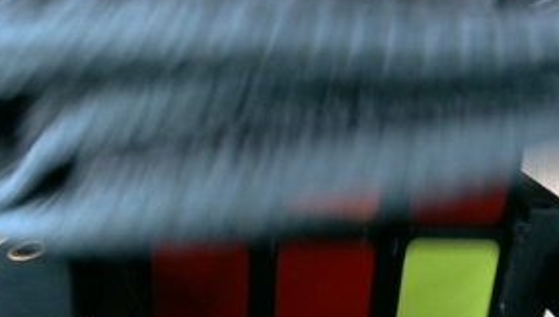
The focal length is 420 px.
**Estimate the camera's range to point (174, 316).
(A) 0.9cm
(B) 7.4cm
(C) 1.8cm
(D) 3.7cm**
(B) 7.4cm

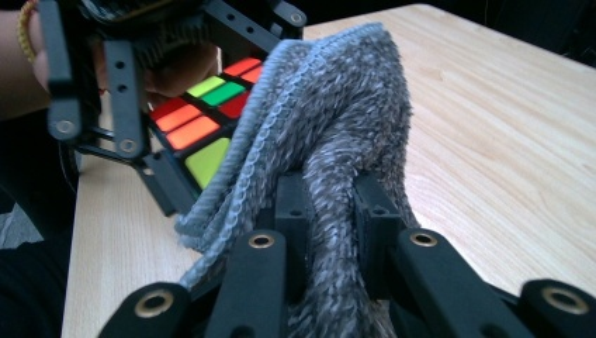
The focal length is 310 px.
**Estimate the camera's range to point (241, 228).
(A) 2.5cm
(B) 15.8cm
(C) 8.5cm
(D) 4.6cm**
(C) 8.5cm

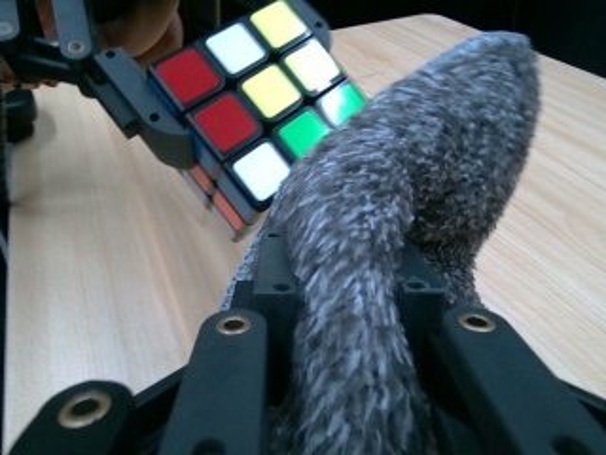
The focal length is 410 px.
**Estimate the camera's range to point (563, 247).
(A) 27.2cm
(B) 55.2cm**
(A) 27.2cm

